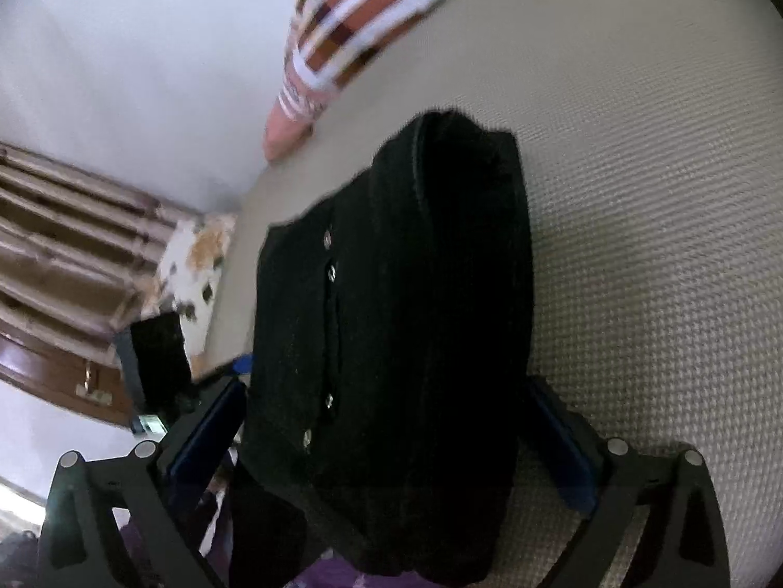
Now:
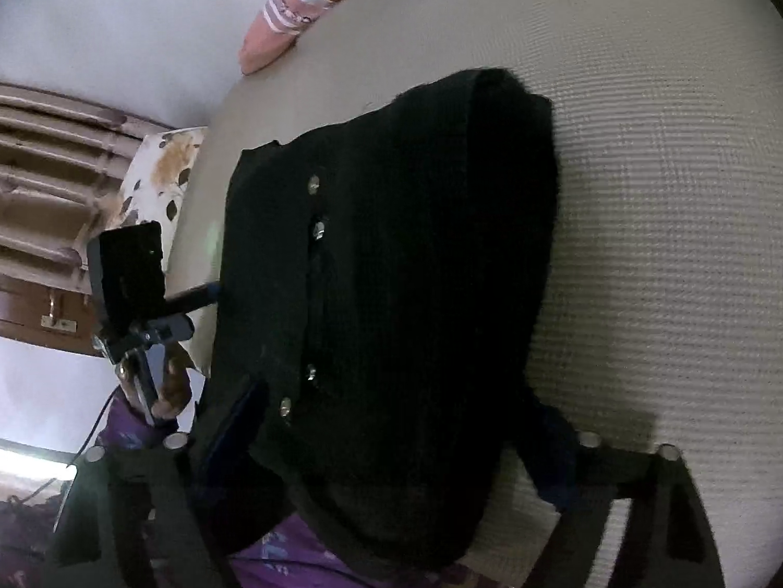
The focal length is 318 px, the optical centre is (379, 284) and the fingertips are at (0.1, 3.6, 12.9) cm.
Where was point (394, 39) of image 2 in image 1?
[389, 115]
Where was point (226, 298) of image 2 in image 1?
[257, 363]
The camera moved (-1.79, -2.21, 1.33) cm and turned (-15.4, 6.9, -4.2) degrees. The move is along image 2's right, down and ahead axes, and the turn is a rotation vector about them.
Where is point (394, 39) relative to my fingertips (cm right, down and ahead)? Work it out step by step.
Same point in image 1: (389, 115)
Lens distortion: too large to triangulate
Depth ≈ 18.9 cm
Right of the camera ≈ 1.1 cm
Down from the camera ≈ -18.7 cm
Offset = (right, down, depth) - fingertips = (1.1, -18.7, 18.9) - (0.1, 3.6, 12.9) = (1.0, -22.3, 6.0) cm
Between the fingers? no
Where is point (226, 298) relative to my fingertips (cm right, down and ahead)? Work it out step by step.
Same point in image 1: (257, 363)
Lens distortion: too large to triangulate
Depth ≈ 22.5 cm
Right of the camera ≈ -11.9 cm
Down from the camera ≈ 1.1 cm
Offset = (right, down, depth) - fingertips = (-11.9, 1.1, 22.5) - (0.1, 3.6, 12.9) = (-12.0, -2.5, 9.6) cm
Between the fingers? no
